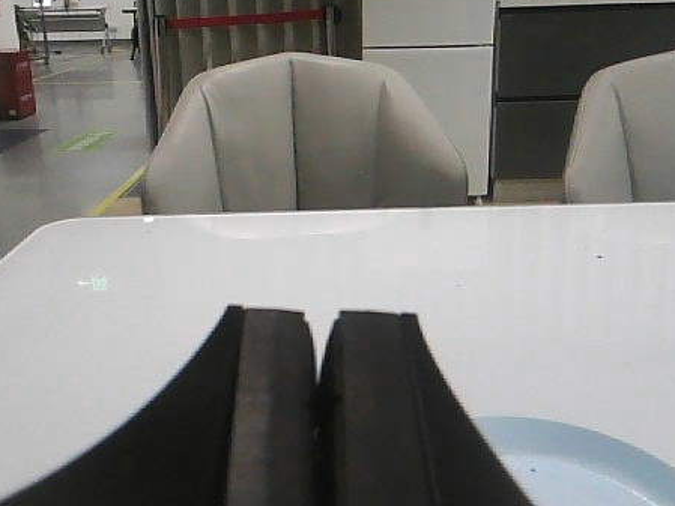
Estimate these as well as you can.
Where along the depth axis is the surface at (203, 371), counting from the camera? A rough figure will do. roughly 10 centimeters
Estimate how far from the lens the surface at (215, 286) is. A rough figure will do. roughly 70 centimeters
Can you tell me which is farther away, the surface at (629, 80) or the surface at (0, 334)? the surface at (629, 80)
How far does the surface at (203, 371) sit from the surface at (0, 334)? A rough figure will do. roughly 58 centimeters
Please identify which of the surface at (590, 370) and the surface at (232, 155) is nearest the camera. the surface at (590, 370)
Range to the surface at (538, 427)? A rough figure will do. roughly 47 centimeters
Distance from the surface at (590, 370) to the surface at (629, 80)? A rough figure will do. roughly 68 centimeters
